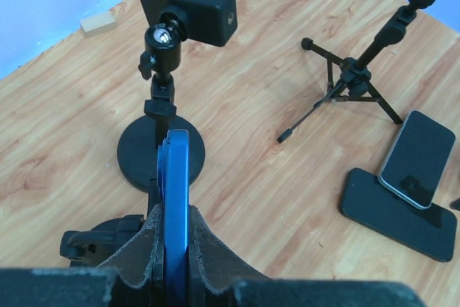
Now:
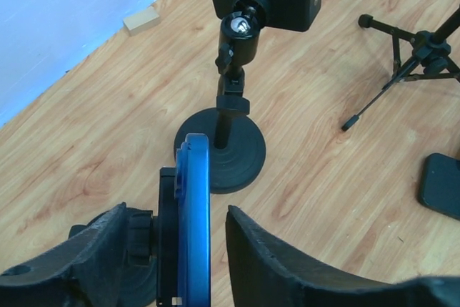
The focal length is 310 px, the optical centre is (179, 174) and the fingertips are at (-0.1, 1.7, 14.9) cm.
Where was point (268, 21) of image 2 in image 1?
[189, 34]
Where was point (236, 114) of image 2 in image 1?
[170, 119]
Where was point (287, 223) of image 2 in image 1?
[220, 225]
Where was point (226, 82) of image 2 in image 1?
[154, 87]
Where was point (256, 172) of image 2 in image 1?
[194, 176]
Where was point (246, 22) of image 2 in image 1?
[168, 33]
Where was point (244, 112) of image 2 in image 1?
[172, 117]
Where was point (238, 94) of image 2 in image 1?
[166, 99]
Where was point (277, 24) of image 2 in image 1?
[198, 38]
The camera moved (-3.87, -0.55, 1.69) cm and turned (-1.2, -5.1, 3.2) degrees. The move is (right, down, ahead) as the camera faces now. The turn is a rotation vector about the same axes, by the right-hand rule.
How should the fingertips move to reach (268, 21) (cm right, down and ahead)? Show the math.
Same point in image 1: (189, 34)
Lens distortion: small
Without the rotation = (189, 34) rotated by (1.2, 5.1, -3.2) degrees = (209, 24)
Disparity in x = 209 - 268 = -59 px
Pixels from centre = 209 - 179 = 30 px
Depth = (focal length · move right - pixels from centre · move ahead) / disparity = (310 · (-3.87) - 30 · 1.69) / (-59) = (-1199.7 - 50.7) / (-59) = -1250.4 / (-59) = 21.2 cm
Right of the camera = (x - centre x) · depth / focal length = (268 - 179) · 21.2 / 310 = 6.1 cm
Down from the camera = (y - centre y) · depth / focal length = (21 - 174) · 21.2 / 310 = -10.5 cm
From the fingertips = (right, down, depth) - fingertips = (6.1, -10.5, 21.2) - (-0.1, 1.7, 14.9) = (6.2, -12.2, 6.3) cm
Between the fingers? no
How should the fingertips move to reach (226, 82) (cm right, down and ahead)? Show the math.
Same point in image 1: (154, 87)
Lens distortion: small
Without the rotation = (154, 87) rotated by (1.2, 5.1, -3.2) degrees = (177, 81)
Disparity in x = 177 - 226 = -49 px
Pixels from centre = 177 - 179 = -2 px
Depth = (focal length · move right - pixels from centre · move ahead) / disparity = (310 · (-3.87) - (-2) · 1.69) / (-49) = (-1199.7 - (-3.38)) / (-49) = -1196.32 / (-49) = 24.4 cm
Right of the camera = (x - centre x) · depth / focal length = (226 - 179) · 24.4 / 310 = 3.7 cm
Down from the camera = (y - centre y) · depth / focal length = (82 - 174) · 24.4 / 310 = -7.2 cm
From the fingertips = (right, down, depth) - fingertips = (3.7, -7.2, 24.4) - (-0.1, 1.7, 14.9) = (3.8, -8.9, 9.5) cm
Between the fingers? no
